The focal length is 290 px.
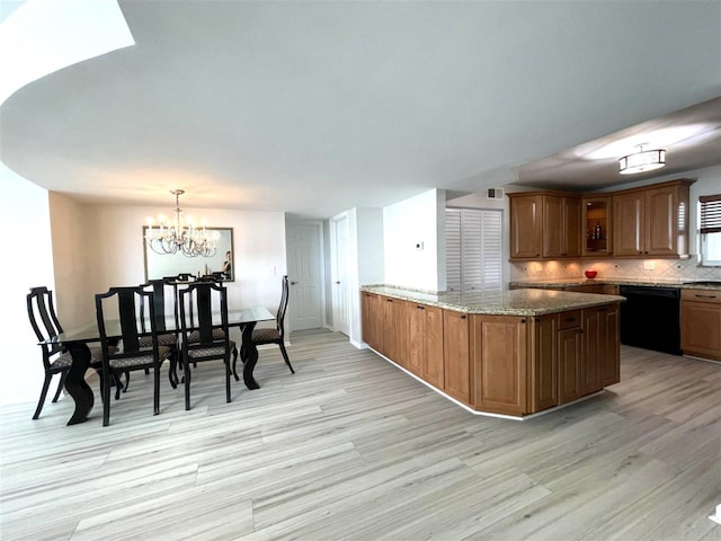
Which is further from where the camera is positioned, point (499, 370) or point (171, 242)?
point (171, 242)

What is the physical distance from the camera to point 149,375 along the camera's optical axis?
3.53 meters

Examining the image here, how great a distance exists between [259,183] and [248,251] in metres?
1.81

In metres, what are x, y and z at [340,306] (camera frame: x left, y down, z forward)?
(0.36, 0.66, 5.40)

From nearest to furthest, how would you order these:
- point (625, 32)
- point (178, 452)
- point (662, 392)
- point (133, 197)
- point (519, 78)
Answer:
point (625, 32) < point (519, 78) < point (178, 452) < point (662, 392) < point (133, 197)

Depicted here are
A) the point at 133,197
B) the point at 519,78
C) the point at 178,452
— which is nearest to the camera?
the point at 519,78

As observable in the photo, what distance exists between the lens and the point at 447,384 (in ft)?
8.87

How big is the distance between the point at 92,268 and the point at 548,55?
16.8 ft

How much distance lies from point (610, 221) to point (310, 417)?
5.26 m

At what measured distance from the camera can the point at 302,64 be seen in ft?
3.93

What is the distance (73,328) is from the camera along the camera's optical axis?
331cm

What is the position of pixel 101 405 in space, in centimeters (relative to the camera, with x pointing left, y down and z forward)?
(247, 128, 278)

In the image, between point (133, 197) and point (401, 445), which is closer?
point (401, 445)

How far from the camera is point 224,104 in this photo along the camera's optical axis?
1489 mm

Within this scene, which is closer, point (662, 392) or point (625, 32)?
point (625, 32)

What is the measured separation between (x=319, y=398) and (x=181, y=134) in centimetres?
243

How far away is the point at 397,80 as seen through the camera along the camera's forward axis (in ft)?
4.34

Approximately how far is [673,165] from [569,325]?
321 centimetres

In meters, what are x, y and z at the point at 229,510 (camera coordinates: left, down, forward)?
(0.70, 1.28, 1.56)

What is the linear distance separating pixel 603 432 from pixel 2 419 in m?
4.92

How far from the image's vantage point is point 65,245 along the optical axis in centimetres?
330

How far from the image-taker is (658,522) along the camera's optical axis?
141 centimetres

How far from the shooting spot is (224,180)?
2.88m
